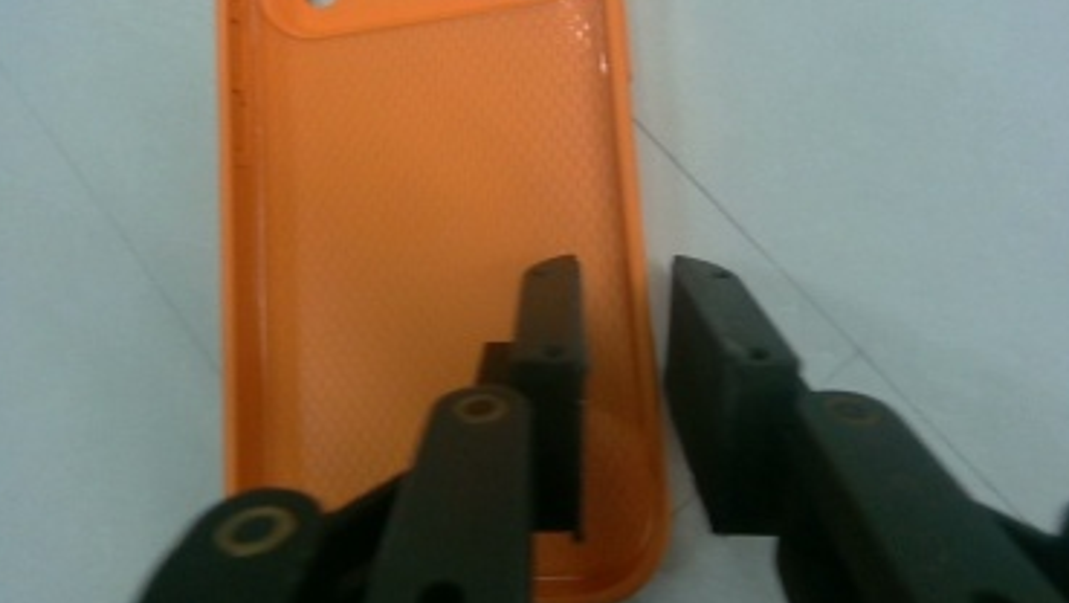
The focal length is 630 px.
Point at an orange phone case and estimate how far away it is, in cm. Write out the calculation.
Position in the image: (430, 163)
Endpoints: (223, 275), (643, 268)
Size in pixels = √((643 − 223)² + (275 − 268)²) = 420 px
Real size ≈ 7.8 cm
Distance from the camera = focal length × real size / size in pixels = 630 × 7.8 / 420 = 11.7 cm
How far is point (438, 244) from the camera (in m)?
0.119
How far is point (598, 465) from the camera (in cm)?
9.6
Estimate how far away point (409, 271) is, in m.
0.119
